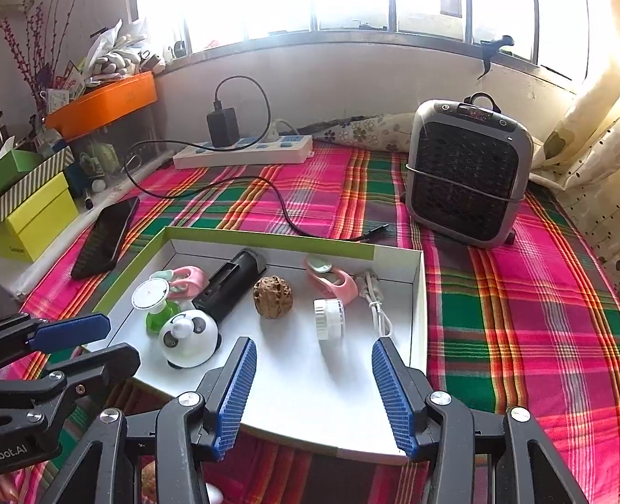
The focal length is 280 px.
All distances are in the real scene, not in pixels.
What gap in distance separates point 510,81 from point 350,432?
572mm

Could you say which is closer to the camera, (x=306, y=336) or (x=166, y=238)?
(x=306, y=336)

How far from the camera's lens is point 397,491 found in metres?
0.107

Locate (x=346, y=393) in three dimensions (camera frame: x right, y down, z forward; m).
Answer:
(0.023, 0.087, 0.157)

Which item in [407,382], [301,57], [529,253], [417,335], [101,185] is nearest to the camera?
[407,382]

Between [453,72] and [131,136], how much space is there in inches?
25.64

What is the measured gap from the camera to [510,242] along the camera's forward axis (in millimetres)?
251

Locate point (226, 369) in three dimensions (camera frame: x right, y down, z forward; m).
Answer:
(-0.030, 0.041, 0.091)

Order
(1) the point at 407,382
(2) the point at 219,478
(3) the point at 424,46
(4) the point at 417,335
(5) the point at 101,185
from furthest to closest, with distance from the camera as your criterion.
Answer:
(5) the point at 101,185, (3) the point at 424,46, (4) the point at 417,335, (2) the point at 219,478, (1) the point at 407,382

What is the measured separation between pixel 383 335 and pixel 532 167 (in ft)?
1.334

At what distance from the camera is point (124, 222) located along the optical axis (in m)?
0.326

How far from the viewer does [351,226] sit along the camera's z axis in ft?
0.956

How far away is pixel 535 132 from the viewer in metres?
0.371

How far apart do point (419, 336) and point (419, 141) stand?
0.173 meters

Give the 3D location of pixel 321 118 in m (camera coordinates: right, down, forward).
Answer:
(0.022, -0.255, 0.497)

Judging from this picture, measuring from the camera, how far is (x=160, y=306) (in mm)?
193

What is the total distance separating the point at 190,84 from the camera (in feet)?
1.646

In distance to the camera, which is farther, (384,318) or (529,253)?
(529,253)

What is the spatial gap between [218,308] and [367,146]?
0.380 meters

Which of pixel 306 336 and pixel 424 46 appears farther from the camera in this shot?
pixel 424 46

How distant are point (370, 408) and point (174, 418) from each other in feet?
0.403

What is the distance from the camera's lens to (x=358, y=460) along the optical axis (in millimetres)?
119

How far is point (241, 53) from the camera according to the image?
0.447 metres
